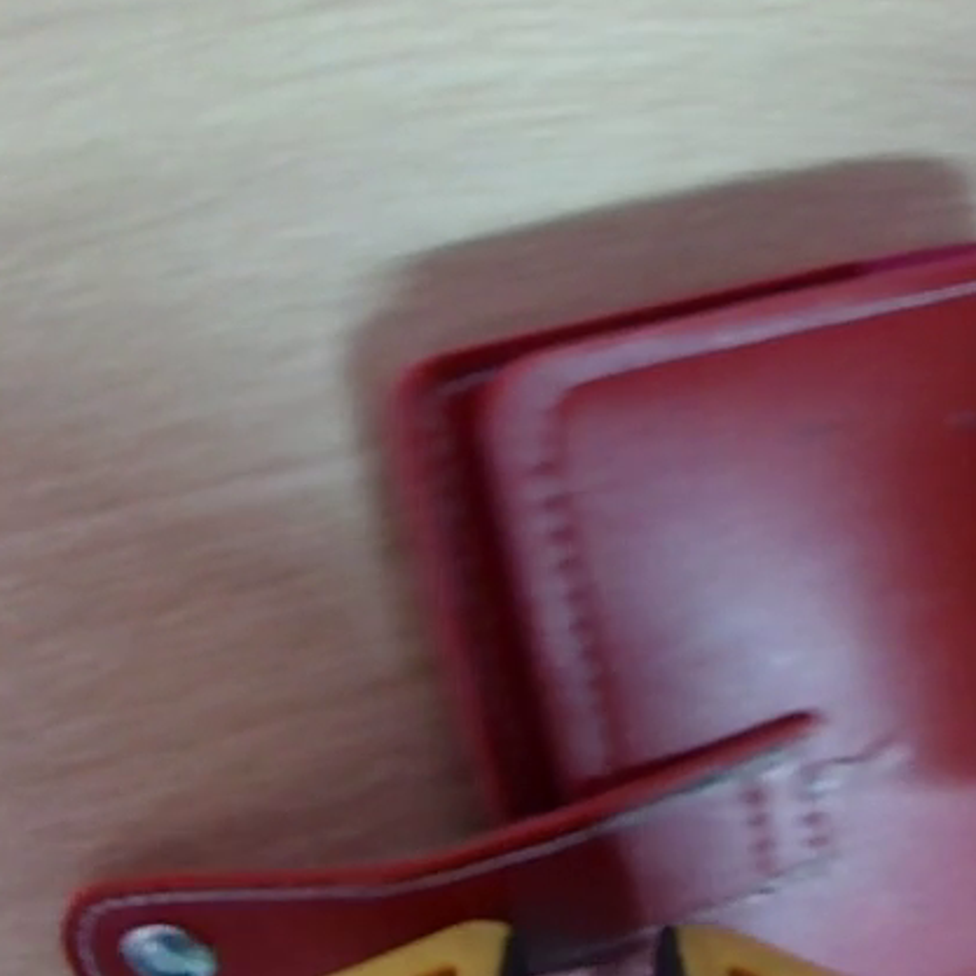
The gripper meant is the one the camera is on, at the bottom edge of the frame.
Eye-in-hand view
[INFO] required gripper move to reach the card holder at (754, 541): 1 centimetre right, 4 centimetres up, 2 centimetres forward
